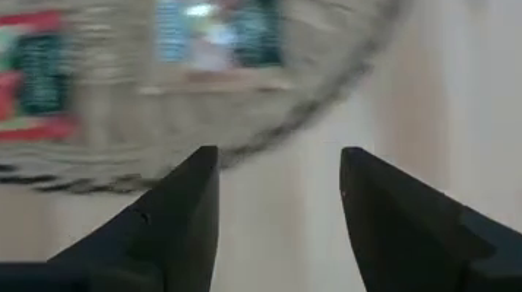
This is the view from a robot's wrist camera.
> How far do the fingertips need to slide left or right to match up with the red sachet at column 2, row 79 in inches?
5 inches left
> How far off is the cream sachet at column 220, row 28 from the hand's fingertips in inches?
6 inches
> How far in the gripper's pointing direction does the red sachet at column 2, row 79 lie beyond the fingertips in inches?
6 inches
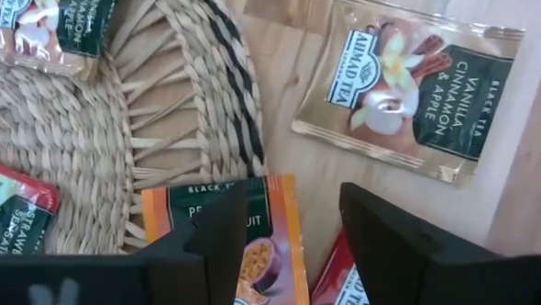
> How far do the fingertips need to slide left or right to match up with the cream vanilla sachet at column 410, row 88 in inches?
2 inches right
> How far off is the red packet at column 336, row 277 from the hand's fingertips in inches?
2 inches
